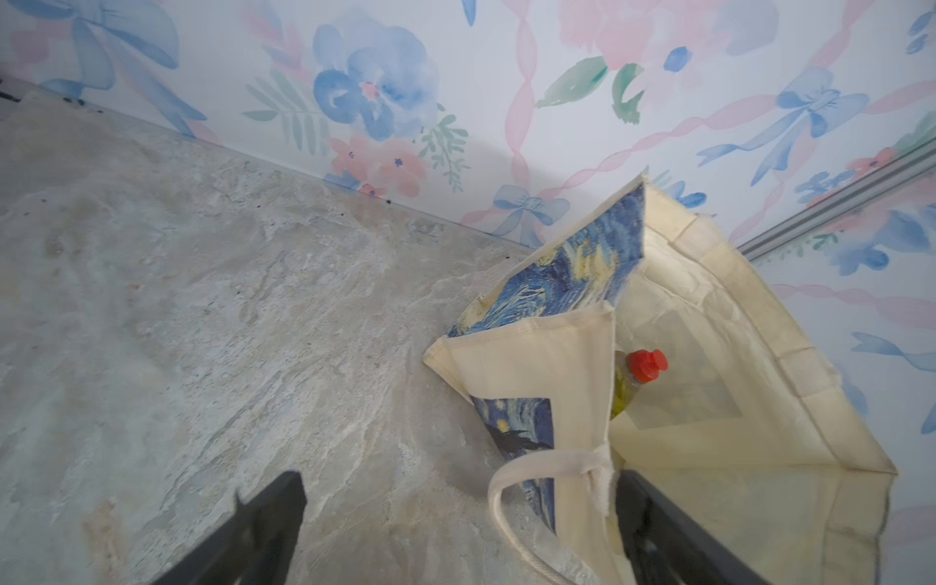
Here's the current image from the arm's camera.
my fingertips and the red cap, less than 0.2 m apart?
Answer:
no
